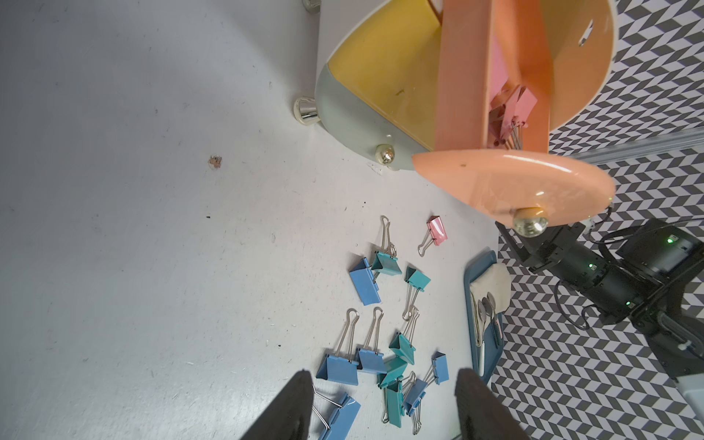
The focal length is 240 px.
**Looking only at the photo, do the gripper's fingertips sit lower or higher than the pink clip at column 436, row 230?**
In the photo, the gripper's fingertips appear lower than the pink clip at column 436, row 230.

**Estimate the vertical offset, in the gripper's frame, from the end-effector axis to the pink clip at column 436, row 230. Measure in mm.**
Shift 124 millimetres down.

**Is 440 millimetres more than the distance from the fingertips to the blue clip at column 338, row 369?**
yes

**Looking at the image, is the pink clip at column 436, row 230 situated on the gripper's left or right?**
Going by the photo, right.

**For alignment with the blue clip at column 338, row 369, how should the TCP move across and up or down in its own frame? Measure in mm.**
You'd move 39 millimetres left and 173 millimetres down.

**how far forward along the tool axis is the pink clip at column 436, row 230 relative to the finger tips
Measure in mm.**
Roughly 376 millimetres.

